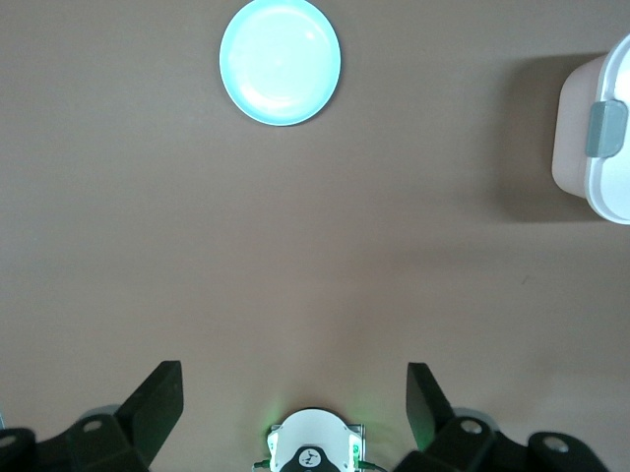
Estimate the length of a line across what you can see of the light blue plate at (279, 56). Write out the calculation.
Real size ≈ 18.4 cm
Edges: (220, 62), (340, 62)
Size in the image = 340 − 220 = 120 px
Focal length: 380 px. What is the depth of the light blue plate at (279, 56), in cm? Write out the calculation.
Distance = focal length × real size / size in the image = 380 × 18.4 / 120 = 58.3 cm
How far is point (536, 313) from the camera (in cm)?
68.1
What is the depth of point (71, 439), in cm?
10.0
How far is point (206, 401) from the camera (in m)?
0.76
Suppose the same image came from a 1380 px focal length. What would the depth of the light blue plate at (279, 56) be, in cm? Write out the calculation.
Distance = focal length × real size / size in the image = 1380 × 18.4 / 120 = 211.6 cm
